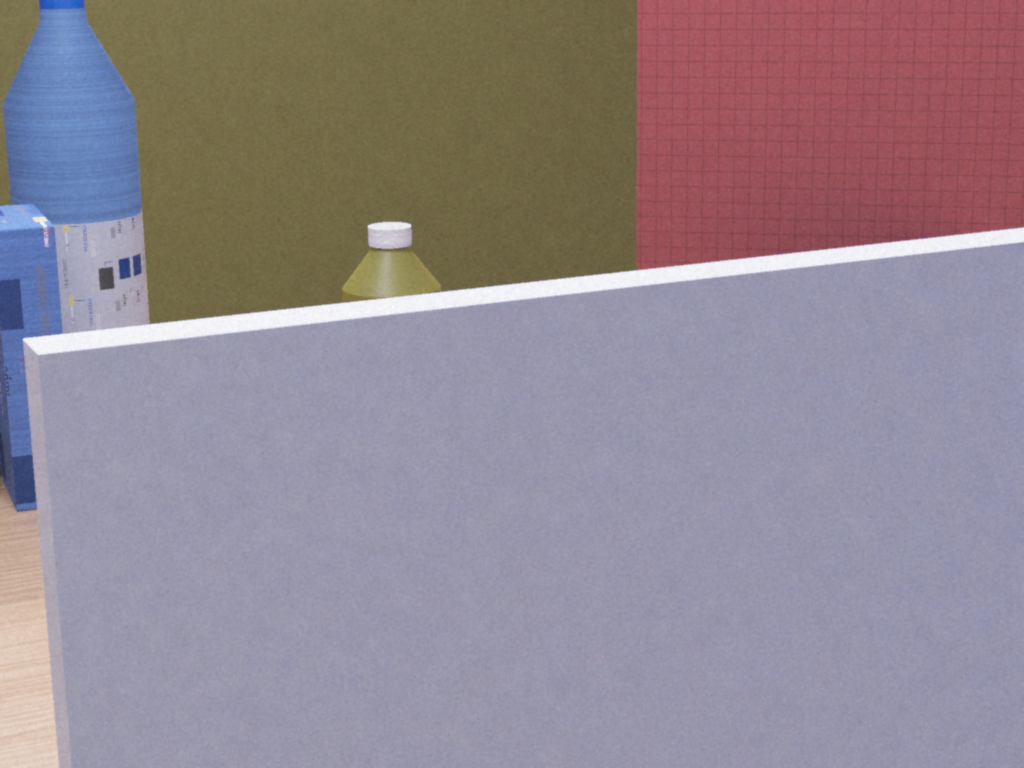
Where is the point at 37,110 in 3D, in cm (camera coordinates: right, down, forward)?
(-31.4, -18.1, 121.5)

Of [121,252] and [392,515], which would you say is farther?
[121,252]

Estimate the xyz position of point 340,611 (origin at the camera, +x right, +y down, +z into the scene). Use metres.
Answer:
(-0.050, 0.067, 0.539)

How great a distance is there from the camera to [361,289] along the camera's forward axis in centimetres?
126.7

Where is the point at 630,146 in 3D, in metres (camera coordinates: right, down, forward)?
(0.126, -0.252, 1.948)

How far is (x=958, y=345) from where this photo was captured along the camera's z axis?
2.025 ft

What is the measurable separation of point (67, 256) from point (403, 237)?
228mm

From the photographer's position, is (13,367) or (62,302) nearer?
(13,367)

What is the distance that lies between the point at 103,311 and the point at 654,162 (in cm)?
277.6

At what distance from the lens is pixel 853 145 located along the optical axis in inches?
151.27

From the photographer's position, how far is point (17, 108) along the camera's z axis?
1.222 m

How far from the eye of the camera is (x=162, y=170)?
1736 millimetres

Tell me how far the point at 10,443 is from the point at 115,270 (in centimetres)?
17.5

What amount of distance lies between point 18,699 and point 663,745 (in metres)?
0.390

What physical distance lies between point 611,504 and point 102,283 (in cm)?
75.3

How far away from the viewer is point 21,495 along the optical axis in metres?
1.133

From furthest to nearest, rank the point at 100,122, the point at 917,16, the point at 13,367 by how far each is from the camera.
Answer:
the point at 917,16
the point at 100,122
the point at 13,367

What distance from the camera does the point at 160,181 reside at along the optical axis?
1737 mm

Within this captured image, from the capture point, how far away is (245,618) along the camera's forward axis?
0.526 meters

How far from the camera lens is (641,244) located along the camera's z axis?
156.94 inches

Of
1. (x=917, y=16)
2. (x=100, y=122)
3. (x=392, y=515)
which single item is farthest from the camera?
(x=917, y=16)

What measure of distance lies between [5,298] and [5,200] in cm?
61.0
